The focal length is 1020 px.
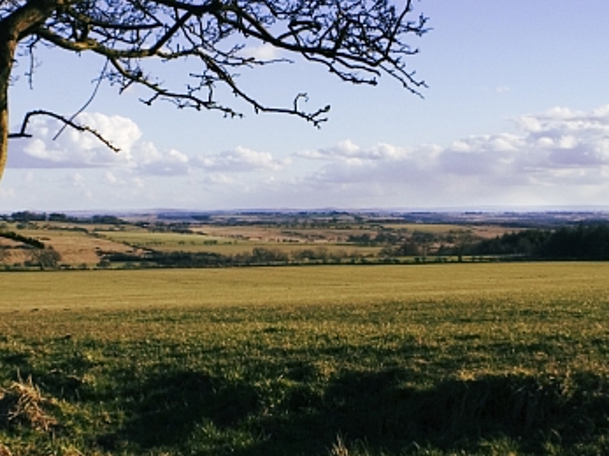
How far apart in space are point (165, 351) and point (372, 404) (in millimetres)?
4084

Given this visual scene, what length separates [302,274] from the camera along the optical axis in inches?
2301

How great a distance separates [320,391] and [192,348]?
3.38 m

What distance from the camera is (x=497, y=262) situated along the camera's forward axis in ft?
237

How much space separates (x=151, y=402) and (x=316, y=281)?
128 feet

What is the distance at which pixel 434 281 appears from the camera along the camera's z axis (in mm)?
49393

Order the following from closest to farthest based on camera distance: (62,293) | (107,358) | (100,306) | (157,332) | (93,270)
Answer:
1. (107,358)
2. (157,332)
3. (100,306)
4. (62,293)
5. (93,270)

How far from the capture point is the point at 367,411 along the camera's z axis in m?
11.8

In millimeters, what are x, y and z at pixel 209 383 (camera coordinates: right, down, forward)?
(-1189, 1944, 12722)

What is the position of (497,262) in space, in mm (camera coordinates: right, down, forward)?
(13569, 2421, 72315)

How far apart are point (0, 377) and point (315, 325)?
683cm

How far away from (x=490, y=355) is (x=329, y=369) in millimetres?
2199

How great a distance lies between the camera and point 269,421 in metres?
11.5

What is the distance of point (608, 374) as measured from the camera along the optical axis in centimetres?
1189

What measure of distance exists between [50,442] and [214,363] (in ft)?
10.5

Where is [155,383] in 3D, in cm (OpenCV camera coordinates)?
(-191, 199, 1299)

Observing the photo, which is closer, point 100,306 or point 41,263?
point 100,306

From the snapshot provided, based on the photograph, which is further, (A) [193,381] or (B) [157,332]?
(B) [157,332]

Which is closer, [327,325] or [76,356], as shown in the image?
[76,356]

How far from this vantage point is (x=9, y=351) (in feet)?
49.4

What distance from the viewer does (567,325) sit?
56.2ft

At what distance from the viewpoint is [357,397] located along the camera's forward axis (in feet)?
40.1

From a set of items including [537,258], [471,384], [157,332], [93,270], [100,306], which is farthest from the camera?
[537,258]
